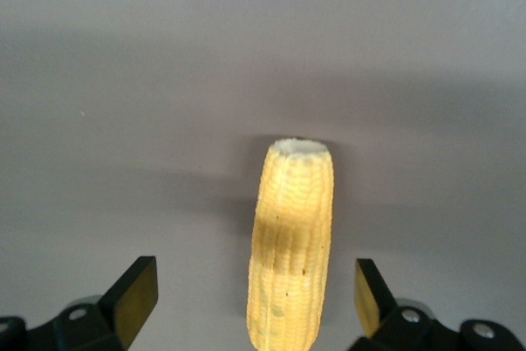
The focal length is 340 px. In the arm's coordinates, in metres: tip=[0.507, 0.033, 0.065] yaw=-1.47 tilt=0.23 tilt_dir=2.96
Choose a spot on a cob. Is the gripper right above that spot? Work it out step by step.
Cob: pixel (290, 242)
Going straight down, the gripper lands at: (264, 234)
Gap right in the image ≈ 0.014 m
Gap up in the image ≈ -0.002 m
Image right, in the arm's axes = (cos(yaw), sin(yaw)) = (cos(-1.47), sin(-1.47)) = (0.101, -0.995)
Image up, in the arm's axes = (-sin(yaw), cos(yaw)) = (0.995, 0.101)
Move = gap right × image right + gap up × image up = 0.014 × (0.101, -0.995) + (-0.002) × (0.995, 0.101) = (-0.001, -0.014) m
Goal = tip + move = (0.507, 0.033) + (-0.001, -0.014) = (0.506, 0.019) m
Length of the move = √((-0.001)² + (-0.014)²) = 0.014 m
Lined up (within 0.02 m)? 0.014 < 0.02, so yes
